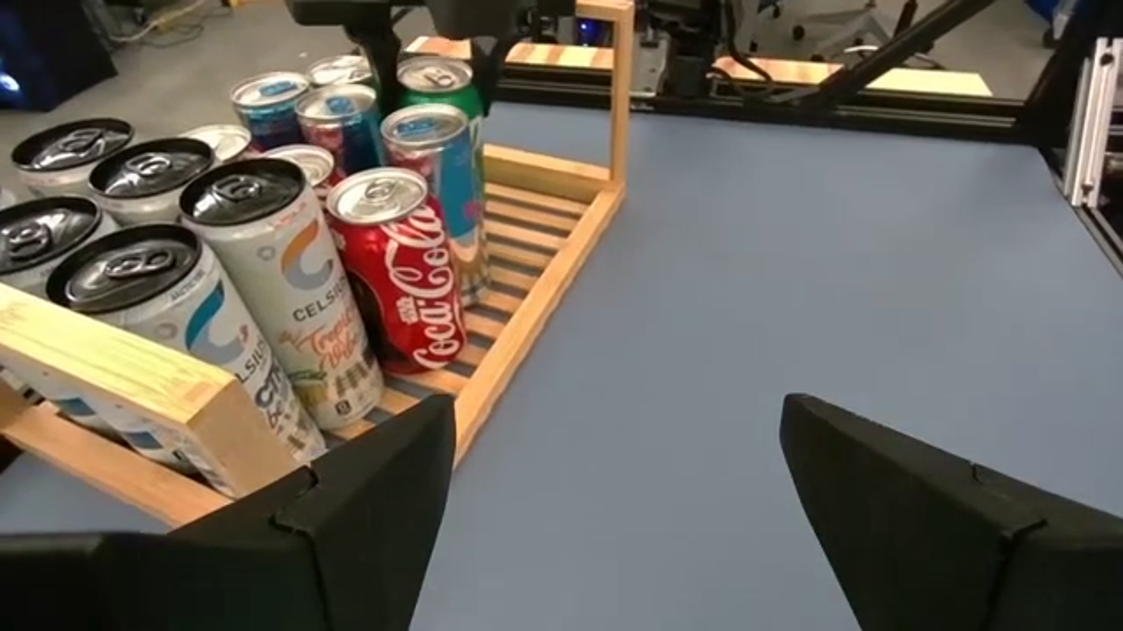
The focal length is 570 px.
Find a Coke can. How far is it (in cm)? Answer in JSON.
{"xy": [383, 216], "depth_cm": 29.9}
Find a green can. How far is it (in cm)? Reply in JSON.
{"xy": [434, 77], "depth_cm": 38.4}
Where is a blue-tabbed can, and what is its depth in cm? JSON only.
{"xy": [267, 95], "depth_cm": 37.9}
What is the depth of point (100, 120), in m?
0.319
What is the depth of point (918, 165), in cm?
54.8
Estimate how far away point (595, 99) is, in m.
0.646
